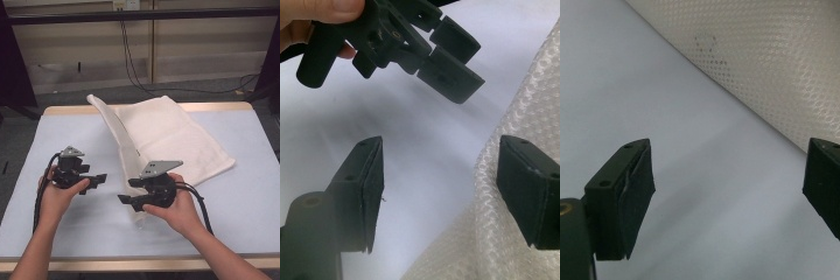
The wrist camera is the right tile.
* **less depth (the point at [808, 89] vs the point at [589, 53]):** The point at [808, 89].
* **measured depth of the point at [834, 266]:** 0.14 m.
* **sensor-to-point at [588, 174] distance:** 0.15 m.
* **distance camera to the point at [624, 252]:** 0.07 m.
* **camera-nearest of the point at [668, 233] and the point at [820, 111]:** The point at [668, 233].
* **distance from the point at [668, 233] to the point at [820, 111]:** 0.12 m.
